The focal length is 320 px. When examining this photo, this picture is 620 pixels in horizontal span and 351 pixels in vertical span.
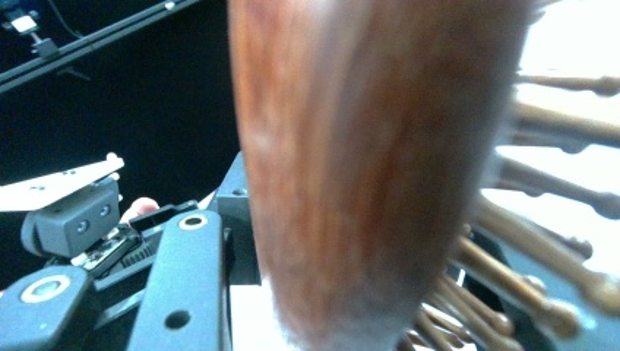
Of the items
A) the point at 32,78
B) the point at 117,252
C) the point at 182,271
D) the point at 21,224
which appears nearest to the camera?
the point at 182,271

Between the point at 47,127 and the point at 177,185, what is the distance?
44.9 cm

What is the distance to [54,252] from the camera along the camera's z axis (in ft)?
0.63

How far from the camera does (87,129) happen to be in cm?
104.5

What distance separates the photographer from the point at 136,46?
1041 millimetres

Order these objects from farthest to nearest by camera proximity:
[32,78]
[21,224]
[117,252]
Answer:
[32,78]
[117,252]
[21,224]

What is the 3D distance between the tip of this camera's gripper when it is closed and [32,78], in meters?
1.11

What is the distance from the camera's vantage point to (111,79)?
1039 millimetres

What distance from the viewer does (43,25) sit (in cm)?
88.1

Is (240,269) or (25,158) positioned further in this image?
(25,158)

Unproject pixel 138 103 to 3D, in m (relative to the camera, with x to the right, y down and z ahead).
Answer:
(-0.598, -0.251, 1.104)

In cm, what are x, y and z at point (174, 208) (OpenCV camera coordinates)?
(-11.0, 2.7, 25.8)

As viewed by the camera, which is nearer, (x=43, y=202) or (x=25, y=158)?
(x=43, y=202)

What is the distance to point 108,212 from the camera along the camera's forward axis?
0.715 feet

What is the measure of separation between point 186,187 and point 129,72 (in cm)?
47.2

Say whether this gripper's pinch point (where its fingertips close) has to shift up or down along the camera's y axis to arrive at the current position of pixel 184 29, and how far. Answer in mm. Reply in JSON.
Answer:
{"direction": "up", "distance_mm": 510}

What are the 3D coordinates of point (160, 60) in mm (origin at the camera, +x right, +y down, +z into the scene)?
(-515, -395, 1090)

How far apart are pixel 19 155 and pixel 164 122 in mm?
426

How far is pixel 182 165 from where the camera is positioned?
4.117 ft

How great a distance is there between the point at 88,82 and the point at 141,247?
103.6 centimetres

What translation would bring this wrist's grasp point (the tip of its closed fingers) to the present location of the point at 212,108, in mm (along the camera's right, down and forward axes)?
(-385, -264, 1123)

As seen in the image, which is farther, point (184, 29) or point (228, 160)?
point (228, 160)

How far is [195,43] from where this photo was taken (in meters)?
1.13

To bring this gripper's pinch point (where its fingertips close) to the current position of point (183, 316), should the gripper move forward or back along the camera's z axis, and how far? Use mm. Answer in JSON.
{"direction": "back", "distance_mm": 57}

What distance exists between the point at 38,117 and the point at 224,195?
119.5 cm

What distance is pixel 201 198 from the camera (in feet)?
4.38
